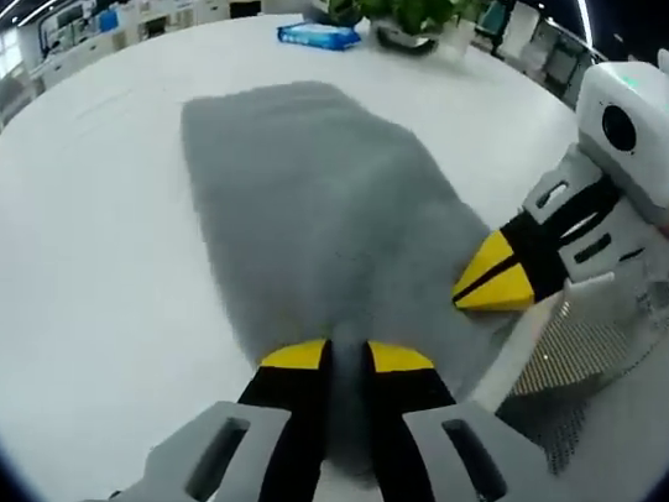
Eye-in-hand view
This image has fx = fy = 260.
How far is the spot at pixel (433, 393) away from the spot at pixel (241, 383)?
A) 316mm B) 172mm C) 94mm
C

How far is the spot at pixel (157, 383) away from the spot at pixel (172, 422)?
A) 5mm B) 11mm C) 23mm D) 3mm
C

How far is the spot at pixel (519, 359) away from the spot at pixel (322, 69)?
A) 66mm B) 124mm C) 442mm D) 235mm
C

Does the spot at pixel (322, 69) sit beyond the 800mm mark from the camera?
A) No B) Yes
A

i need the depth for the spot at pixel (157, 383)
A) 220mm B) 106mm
B

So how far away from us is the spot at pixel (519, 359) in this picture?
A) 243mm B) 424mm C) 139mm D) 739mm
C

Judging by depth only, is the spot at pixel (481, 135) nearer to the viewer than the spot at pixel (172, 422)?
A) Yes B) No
B

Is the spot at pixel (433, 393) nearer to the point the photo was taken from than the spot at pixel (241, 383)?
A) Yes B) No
A

